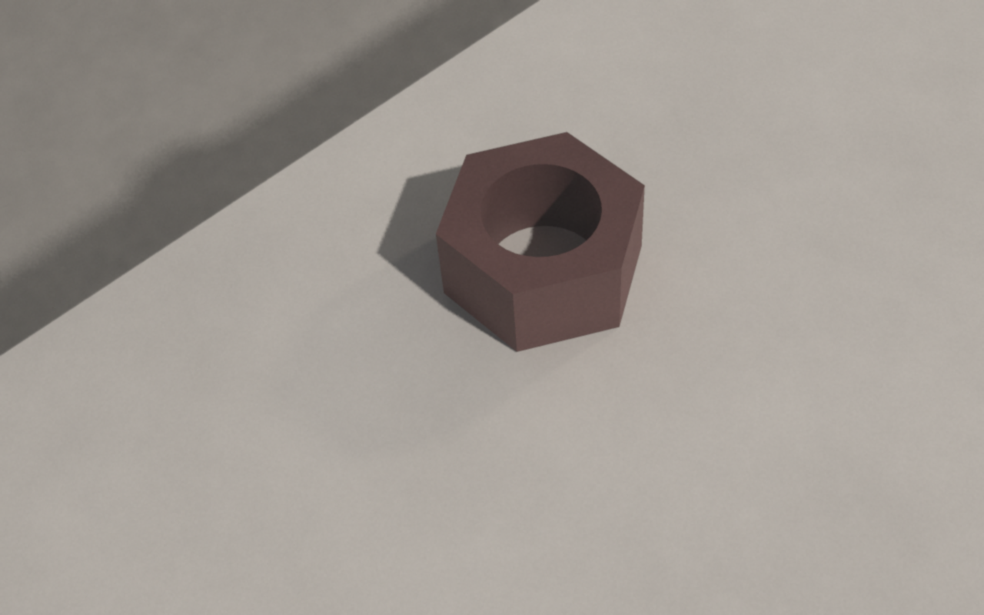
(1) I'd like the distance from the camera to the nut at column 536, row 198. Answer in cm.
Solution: 30.1 cm
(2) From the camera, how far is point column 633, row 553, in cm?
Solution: 26.1 cm
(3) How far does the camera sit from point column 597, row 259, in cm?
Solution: 27.6 cm
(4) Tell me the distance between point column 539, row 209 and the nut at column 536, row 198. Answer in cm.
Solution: 0.4 cm
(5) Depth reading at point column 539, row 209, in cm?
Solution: 30.4 cm
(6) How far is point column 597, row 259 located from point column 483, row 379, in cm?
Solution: 3.5 cm
